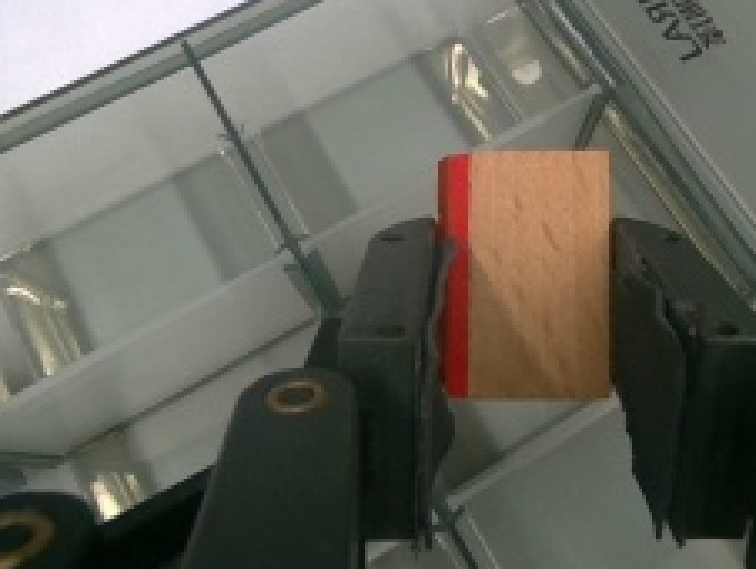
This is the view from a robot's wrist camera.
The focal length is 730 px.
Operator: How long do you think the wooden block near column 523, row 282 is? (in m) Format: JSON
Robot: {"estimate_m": 0.032}
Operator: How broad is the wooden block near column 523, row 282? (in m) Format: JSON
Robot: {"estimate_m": 0.021}
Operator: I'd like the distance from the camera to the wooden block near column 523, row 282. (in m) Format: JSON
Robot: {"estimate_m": 0.091}
